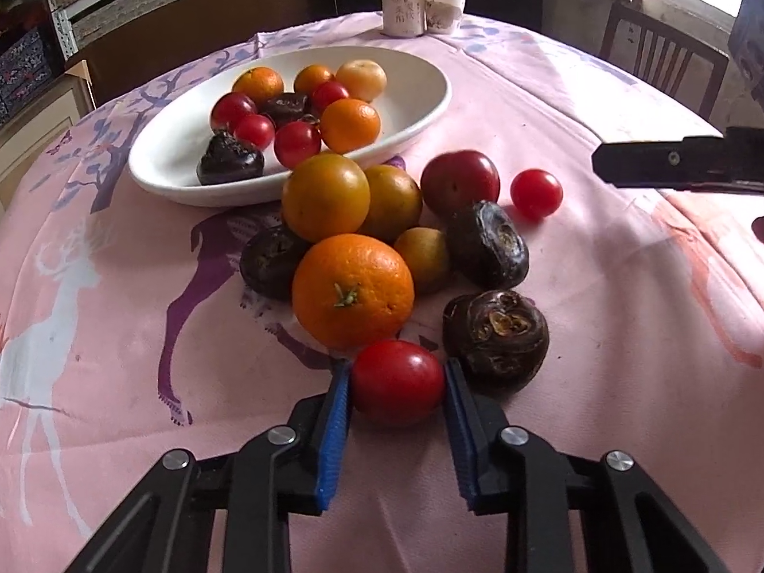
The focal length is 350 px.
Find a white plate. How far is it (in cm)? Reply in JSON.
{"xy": [167, 149], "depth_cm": 23.2}
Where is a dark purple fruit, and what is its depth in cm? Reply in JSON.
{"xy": [495, 334], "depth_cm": 12.2}
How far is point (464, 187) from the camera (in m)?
0.161
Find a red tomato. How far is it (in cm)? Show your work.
Location: (396, 380)
Opposite edges: (397, 340), (397, 427)
Size in the image = 427 - 340 = 87 px
Actual size ≈ 2.8 cm
Depth = focal length × actual size / size in the image = 350 × 2.8 / 87 = 11.3 cm
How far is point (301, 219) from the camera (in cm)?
13.0
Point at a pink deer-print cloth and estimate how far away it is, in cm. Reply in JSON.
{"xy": [119, 341], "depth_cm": 14.4}
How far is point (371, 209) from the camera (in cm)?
15.7
